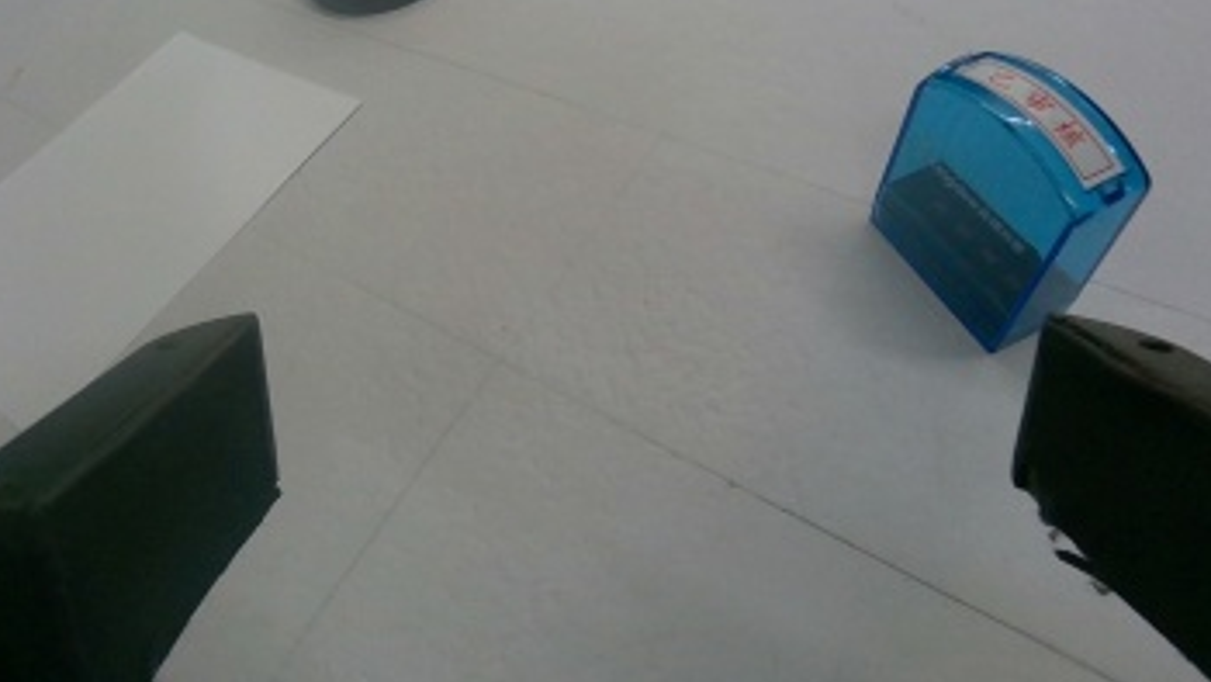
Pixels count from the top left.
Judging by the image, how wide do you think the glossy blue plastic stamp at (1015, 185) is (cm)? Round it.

5 centimeters

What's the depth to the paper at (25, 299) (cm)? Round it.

24 centimeters

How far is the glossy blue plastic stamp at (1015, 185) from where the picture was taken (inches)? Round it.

6 inches

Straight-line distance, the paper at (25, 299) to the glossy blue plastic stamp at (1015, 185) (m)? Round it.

0.29 meters

